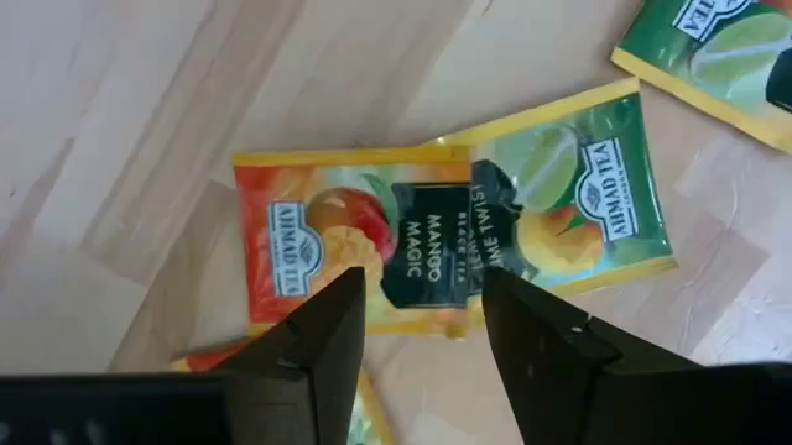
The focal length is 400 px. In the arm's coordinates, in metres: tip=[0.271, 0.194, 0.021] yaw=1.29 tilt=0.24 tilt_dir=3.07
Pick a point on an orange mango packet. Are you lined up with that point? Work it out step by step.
Orange mango packet: pixel (353, 234)
Spot straight below the gripper: (429, 267)
Error right in the image: about -0.025 m
Error up in the image: about 0.011 m
Image right, in the arm's axes = (cos(yaw), sin(yaw)) = (cos(1.29), sin(1.29)) = (0.277, 0.961)
Image up, in the arm's axes = (-sin(yaw), cos(yaw)) = (-0.961, 0.277)
Move = error right * image right + error up * image up = -0.025 * (0.277, 0.961) + 0.011 * (-0.961, 0.277) = (-0.017, -0.021) m
New position = tip + move = (0.271, 0.194) + (-0.017, -0.021) = (0.254, 0.173) m
Distance to move = sqrt((-0.017)^2 + (-0.021)^2) = 0.027 m
Lined up (within 0.02 m)? 0.027 >= 0.02, so no
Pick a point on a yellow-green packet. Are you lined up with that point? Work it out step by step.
Yellow-green packet: pixel (576, 198)
Spot straight below the gripper: (429, 267)
Error right in the image: about 0.047 m
Error up in the image: about 0.023 m
Image right, in the arm's axes = (cos(yaw), sin(yaw)) = (cos(1.29), sin(1.29)) = (0.277, 0.961)
Image up, in the arm's axes = (-sin(yaw), cos(yaw)) = (-0.961, 0.277)
Move = error right * image right + error up * image up = 0.047 * (0.277, 0.961) + 0.023 * (-0.961, 0.277) = (-0.009, 0.052) m
New position = tip + move = (0.271, 0.194) + (-0.009, 0.052) = (0.262, 0.246) m
Distance to move = sqrt((-0.009)^2 + 0.052^2) = 0.053 m
Lined up (within 0.02 m)? 0.053 >= 0.02, so no
